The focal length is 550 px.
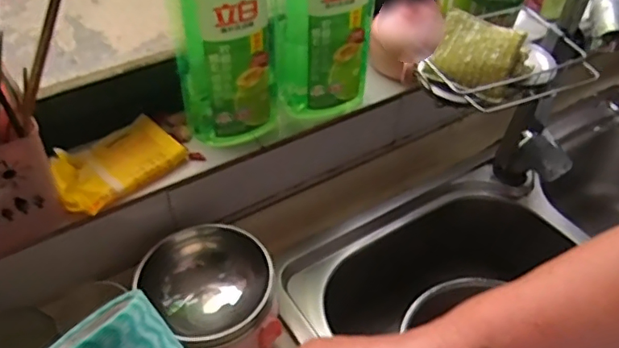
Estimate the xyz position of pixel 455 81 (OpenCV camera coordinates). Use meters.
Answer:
(0.154, -0.097, 0.580)

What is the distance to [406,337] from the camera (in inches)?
11.71

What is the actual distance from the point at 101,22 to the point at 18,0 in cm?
8.3

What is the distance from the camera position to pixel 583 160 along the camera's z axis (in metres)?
0.942

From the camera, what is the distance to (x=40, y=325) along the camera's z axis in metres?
0.528

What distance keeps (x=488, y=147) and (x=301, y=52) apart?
0.362 meters

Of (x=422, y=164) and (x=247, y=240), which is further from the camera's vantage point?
(x=422, y=164)

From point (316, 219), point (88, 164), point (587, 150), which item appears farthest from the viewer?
point (587, 150)

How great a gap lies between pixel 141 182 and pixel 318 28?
0.836 ft

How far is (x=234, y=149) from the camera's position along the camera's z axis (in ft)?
2.122

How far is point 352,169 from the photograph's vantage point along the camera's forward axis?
0.784 meters

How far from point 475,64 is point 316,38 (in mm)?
174

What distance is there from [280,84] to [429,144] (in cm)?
27.2

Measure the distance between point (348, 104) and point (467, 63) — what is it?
166mm

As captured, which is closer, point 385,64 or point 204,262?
point 204,262

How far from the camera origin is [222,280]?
60.2 centimetres

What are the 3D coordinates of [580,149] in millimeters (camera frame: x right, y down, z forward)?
(461, -42, 938)

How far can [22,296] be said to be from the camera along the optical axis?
624 mm

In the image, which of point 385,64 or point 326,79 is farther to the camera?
point 385,64

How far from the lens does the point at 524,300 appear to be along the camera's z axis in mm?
298

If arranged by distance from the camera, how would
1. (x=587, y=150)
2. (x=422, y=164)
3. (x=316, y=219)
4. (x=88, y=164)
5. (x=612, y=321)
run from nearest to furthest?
(x=612, y=321), (x=88, y=164), (x=316, y=219), (x=422, y=164), (x=587, y=150)

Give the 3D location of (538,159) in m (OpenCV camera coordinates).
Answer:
(0.307, -0.020, 0.739)

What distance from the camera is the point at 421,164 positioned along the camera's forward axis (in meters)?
0.836
